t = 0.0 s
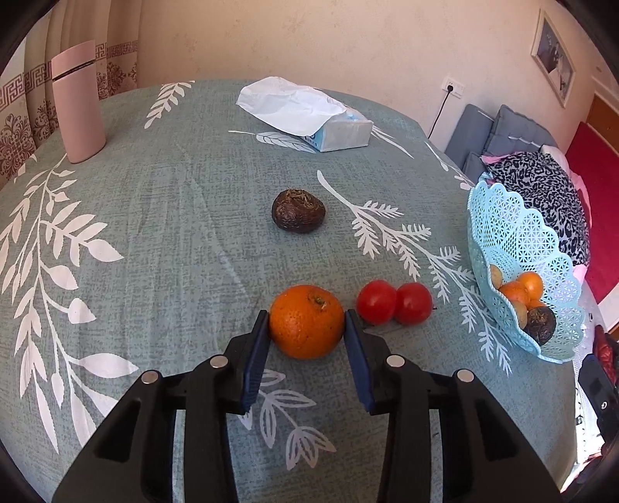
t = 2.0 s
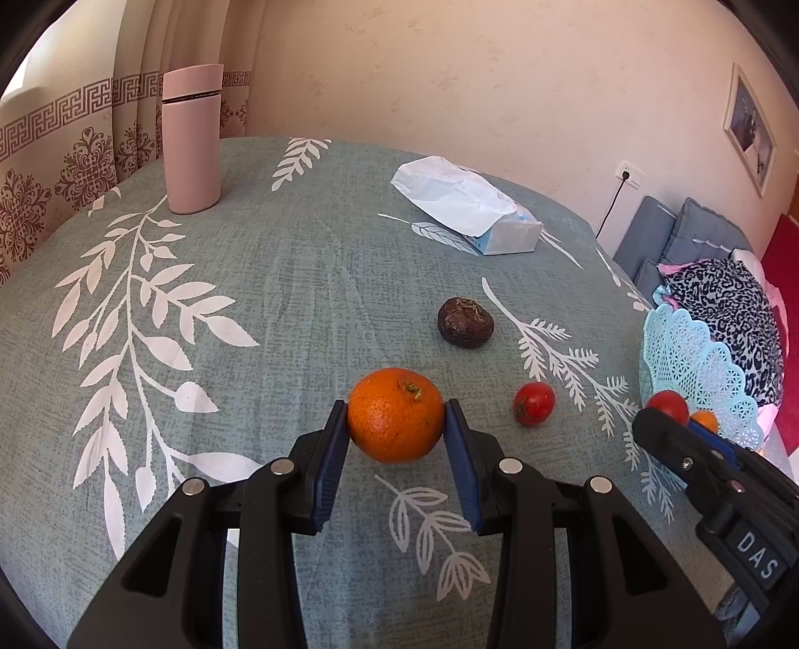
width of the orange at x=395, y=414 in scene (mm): 36
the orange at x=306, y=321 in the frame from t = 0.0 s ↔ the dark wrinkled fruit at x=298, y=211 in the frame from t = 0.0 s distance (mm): 89
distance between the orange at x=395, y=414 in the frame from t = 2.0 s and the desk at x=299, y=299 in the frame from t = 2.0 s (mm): 131
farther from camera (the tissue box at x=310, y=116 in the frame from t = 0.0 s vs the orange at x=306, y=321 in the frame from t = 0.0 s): tissue box
